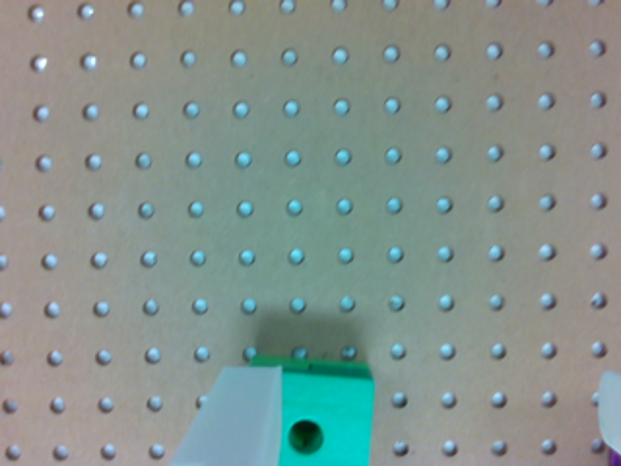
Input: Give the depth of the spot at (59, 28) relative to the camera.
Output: 11.8 in
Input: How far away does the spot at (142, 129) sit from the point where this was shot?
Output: 11.9 in
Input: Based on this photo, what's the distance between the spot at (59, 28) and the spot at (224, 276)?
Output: 5.9 in
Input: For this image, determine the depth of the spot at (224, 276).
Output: 12.0 in
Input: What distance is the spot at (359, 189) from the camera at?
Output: 11.9 in
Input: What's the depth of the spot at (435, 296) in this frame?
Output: 11.9 in
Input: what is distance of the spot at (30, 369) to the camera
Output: 12.2 in
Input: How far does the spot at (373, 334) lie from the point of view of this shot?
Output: 12.0 in
